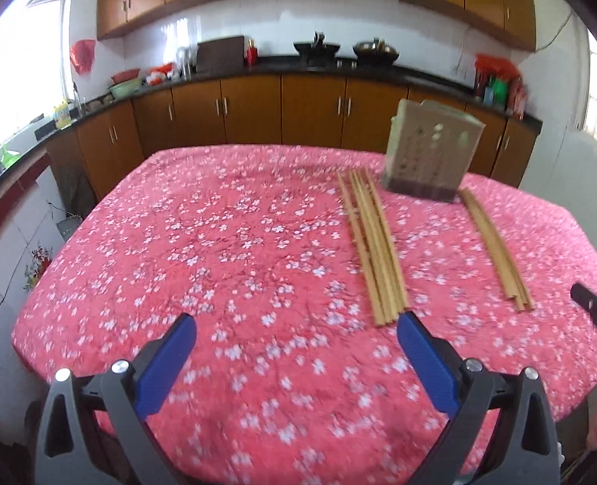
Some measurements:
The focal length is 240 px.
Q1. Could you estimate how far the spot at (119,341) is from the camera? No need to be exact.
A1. 6 inches

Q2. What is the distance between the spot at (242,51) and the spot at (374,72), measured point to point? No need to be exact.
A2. 42 inches

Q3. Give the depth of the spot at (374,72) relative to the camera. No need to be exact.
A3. 44 inches

